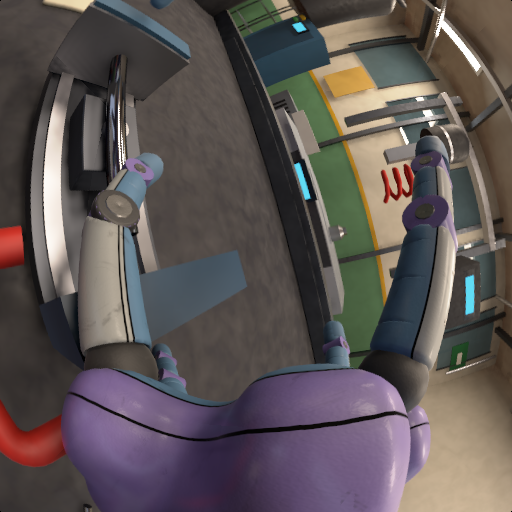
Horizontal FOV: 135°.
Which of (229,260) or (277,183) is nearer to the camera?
(229,260)

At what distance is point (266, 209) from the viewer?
673 millimetres

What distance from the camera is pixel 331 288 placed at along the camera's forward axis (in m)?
2.134

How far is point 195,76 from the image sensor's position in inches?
17.41

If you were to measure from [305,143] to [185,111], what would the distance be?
1.885m

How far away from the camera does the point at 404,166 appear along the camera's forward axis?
6.522 ft

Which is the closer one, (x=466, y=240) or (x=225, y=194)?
(x=225, y=194)

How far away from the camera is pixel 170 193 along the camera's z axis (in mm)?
312

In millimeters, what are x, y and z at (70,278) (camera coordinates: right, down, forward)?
(-131, 16, 114)

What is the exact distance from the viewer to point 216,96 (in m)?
0.532

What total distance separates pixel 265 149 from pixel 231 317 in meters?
0.629

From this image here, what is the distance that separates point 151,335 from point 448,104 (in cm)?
426.6

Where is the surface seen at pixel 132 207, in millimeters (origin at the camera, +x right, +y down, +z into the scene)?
(-53, -21, 81)

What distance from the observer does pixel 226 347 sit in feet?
1.150

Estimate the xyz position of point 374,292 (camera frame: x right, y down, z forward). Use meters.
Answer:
(2.536, 0.781, 4.139)

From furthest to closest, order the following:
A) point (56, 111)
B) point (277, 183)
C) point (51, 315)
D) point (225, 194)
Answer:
point (277, 183) → point (225, 194) → point (56, 111) → point (51, 315)

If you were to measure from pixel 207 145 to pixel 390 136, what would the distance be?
4.827m

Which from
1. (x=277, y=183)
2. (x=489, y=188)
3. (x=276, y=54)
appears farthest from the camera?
(x=489, y=188)

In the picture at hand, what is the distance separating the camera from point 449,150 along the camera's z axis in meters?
1.599

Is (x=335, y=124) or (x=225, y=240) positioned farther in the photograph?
(x=335, y=124)

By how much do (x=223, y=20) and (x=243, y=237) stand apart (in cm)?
133.9

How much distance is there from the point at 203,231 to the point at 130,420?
35.4 centimetres

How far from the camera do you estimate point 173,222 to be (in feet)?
1.009
